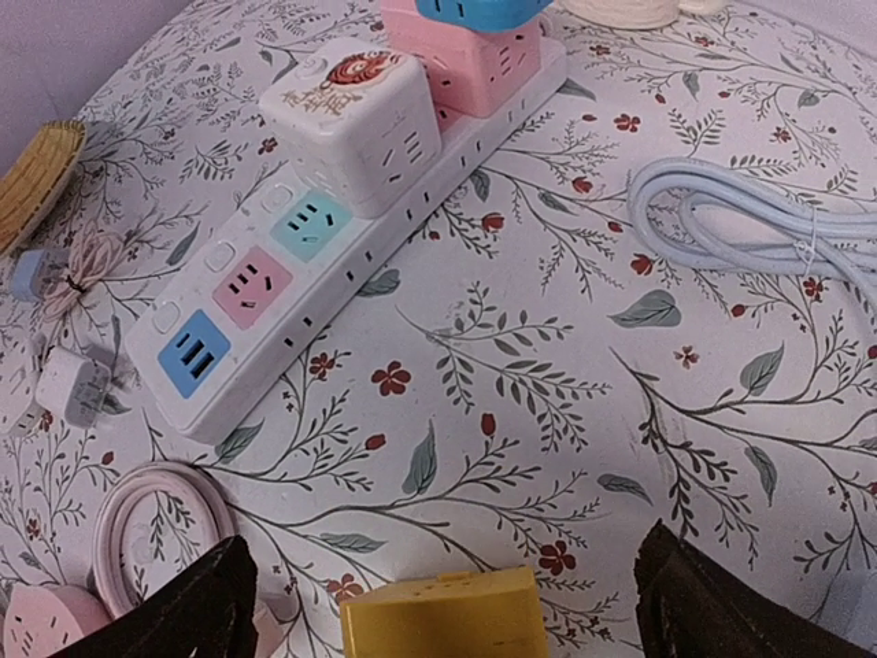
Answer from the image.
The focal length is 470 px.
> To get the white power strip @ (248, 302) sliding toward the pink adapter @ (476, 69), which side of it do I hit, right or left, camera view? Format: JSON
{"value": "left"}
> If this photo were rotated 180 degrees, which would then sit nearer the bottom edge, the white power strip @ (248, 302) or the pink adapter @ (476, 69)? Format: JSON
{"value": "the pink adapter"}
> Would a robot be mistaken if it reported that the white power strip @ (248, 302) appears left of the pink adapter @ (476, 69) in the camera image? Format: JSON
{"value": "no"}
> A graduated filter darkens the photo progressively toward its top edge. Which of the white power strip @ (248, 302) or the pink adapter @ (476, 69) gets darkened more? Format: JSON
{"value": "the pink adapter"}
